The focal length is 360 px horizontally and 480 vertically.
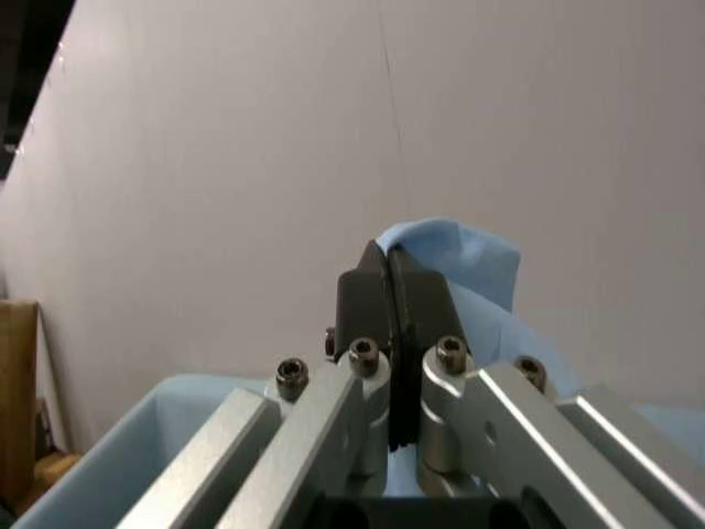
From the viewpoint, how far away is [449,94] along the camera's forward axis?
618 mm

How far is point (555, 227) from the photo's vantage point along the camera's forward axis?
1.832 feet

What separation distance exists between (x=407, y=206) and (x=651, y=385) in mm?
433

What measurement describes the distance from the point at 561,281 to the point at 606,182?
0.414 feet

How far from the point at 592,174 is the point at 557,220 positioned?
67 mm

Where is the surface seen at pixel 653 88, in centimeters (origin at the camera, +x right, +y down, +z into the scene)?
(39.9, -17.5, 46.4)

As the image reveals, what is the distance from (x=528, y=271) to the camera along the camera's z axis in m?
0.59

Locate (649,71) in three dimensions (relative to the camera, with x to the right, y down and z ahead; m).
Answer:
(0.394, -0.193, 0.464)

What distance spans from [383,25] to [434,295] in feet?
2.12

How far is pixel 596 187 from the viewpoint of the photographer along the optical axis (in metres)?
0.52

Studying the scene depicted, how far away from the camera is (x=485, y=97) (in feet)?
1.92

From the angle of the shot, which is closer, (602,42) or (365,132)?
(602,42)

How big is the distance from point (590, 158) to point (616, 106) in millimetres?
57

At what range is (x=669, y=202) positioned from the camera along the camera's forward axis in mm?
470

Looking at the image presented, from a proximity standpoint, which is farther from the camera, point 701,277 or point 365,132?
point 365,132

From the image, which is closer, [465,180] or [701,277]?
[701,277]

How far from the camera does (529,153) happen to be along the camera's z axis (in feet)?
1.85

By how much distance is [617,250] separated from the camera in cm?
51.2

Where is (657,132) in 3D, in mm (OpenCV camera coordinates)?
(408, -133, 468)

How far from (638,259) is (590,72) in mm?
209

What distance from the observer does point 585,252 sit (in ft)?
1.77
